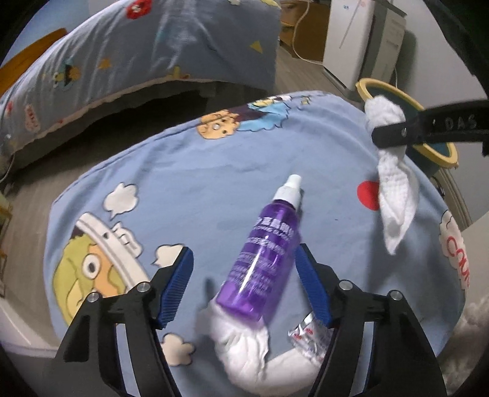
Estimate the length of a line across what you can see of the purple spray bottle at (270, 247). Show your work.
Real size ≈ 3.0 cm
Opposite edges: (248, 236), (287, 256)
Size in the image = √((287 - 248)² + (256 - 236)²) = 44 px
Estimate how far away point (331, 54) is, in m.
0.722
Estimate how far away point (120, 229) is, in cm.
15.7
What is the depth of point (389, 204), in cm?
9.5
